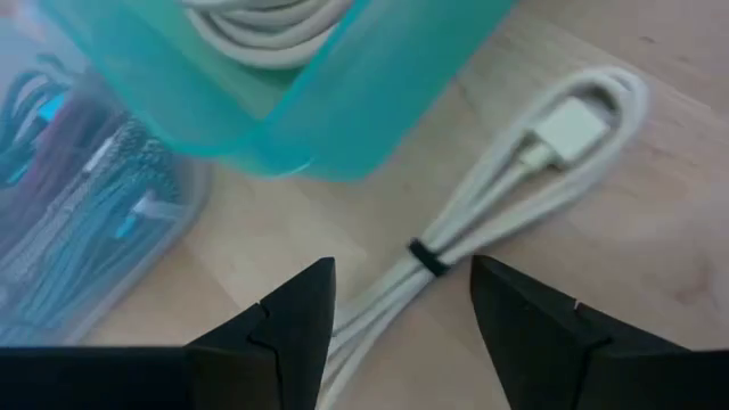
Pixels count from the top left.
Operator: Depth of the teal bin located at (x=376, y=80) from the viewer?
[1] 3.8 in
[2] 2.2 in
Robot: [1]
Operator: Okay, the spot at pixel (x=50, y=48) versus the spot at pixel (x=698, y=284): which one's closer to the camera?
[1] the spot at pixel (x=698, y=284)
[2] the spot at pixel (x=50, y=48)
Robot: [1]
Operator: Distance of the spot at pixel (x=279, y=39) from the lens?
[1] 8.0 in
[2] 5.3 in
[3] 12.1 in
Robot: [2]
Operator: How far off is the spot at pixel (x=403, y=281) from whoever took this picture?
[1] 4.7 in
[2] 2.4 in
Robot: [1]
Operator: For the spot at pixel (x=206, y=62) and the spot at pixel (x=491, y=104), whose distance to the camera is larger?
[1] the spot at pixel (x=491, y=104)
[2] the spot at pixel (x=206, y=62)
Robot: [2]
Operator: Can you tell how far the spot at pixel (x=355, y=149) is from the camera?
[1] 4.3 in
[2] 2.6 in
Robot: [1]
